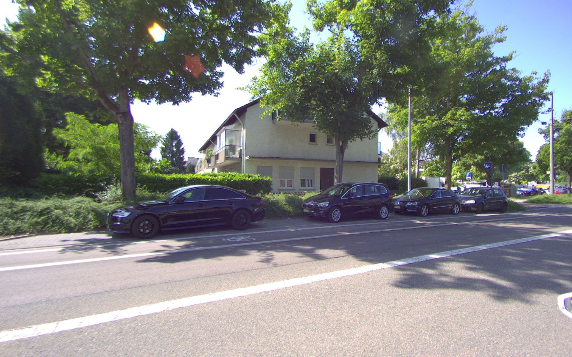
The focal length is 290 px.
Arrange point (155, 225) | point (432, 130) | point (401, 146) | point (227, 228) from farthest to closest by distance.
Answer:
point (401, 146) > point (432, 130) > point (227, 228) > point (155, 225)

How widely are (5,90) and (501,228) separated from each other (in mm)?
18947

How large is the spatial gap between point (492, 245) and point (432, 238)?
1.27m

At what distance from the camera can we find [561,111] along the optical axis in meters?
32.3

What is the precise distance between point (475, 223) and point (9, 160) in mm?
18121

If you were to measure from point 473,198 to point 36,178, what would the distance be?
22.3 meters

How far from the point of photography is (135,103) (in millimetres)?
12773

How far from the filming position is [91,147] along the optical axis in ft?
44.6

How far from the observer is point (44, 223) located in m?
8.89

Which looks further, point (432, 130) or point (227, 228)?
point (432, 130)

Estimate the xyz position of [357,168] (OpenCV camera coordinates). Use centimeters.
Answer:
(602, -105, 2552)

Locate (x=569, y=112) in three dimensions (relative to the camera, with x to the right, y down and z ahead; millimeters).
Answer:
(30023, -7066, 31322)

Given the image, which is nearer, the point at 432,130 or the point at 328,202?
the point at 328,202

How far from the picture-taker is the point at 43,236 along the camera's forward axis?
26.5ft

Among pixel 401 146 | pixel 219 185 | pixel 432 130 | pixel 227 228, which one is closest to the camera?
pixel 227 228

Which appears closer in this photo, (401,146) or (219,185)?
(219,185)

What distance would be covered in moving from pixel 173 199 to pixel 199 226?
1525 mm

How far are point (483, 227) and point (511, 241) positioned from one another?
284cm

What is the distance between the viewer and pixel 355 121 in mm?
14533

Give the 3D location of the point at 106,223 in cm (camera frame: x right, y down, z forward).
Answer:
(-601, 136, 971)

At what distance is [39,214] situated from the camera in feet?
29.6

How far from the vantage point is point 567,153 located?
2972 cm

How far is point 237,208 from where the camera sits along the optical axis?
9.87 metres
